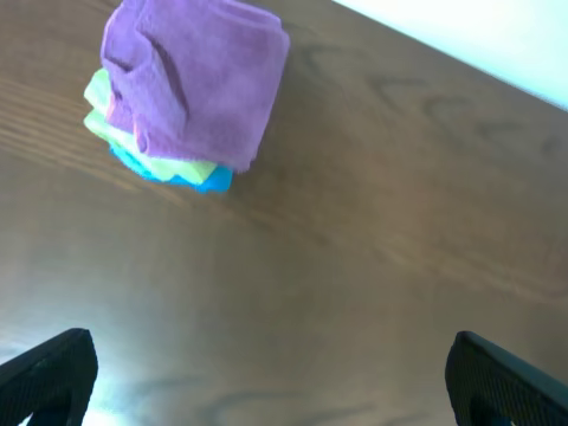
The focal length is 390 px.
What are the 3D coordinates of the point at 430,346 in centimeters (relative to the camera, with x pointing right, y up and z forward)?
(19.6, -17.9, 52.4)

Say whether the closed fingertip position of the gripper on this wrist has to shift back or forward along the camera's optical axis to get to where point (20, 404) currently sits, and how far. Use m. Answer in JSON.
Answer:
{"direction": "back", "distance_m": 0.029}

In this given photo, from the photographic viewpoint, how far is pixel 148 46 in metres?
0.299

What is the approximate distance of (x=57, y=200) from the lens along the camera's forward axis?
0.396 m

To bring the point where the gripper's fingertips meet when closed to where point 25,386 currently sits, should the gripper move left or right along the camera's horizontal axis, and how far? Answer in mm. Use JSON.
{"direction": "left", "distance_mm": 42}

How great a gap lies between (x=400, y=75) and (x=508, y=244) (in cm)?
30.5

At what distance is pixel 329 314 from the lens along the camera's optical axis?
0.481 meters

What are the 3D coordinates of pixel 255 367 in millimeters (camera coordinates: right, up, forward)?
(-34, -178, 440)

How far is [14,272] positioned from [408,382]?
481 millimetres

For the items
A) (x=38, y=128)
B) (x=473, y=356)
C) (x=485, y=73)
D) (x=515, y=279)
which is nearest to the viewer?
(x=473, y=356)

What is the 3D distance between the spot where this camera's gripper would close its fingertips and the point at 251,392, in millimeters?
381

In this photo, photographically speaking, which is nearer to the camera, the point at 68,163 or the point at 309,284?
the point at 68,163

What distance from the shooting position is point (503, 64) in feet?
2.099

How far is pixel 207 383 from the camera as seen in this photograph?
0.420 meters

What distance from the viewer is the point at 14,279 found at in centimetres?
37.2

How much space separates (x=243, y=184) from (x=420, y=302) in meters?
0.289

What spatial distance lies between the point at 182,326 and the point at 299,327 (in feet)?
0.457

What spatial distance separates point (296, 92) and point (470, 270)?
355mm

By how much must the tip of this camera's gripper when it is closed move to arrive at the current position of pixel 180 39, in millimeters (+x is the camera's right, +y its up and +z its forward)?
(-90, 192, 251)

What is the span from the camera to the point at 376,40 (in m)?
0.575

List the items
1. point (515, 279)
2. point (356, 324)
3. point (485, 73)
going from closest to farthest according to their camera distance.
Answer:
point (356, 324) < point (515, 279) < point (485, 73)

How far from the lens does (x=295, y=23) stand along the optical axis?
53.3cm

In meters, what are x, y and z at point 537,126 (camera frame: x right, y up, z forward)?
(0.427, 0.147, 0.661)

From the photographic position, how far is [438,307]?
21.13 inches

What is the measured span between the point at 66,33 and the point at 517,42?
0.635 m

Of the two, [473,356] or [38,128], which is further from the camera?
[38,128]

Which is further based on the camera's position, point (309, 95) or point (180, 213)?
point (309, 95)
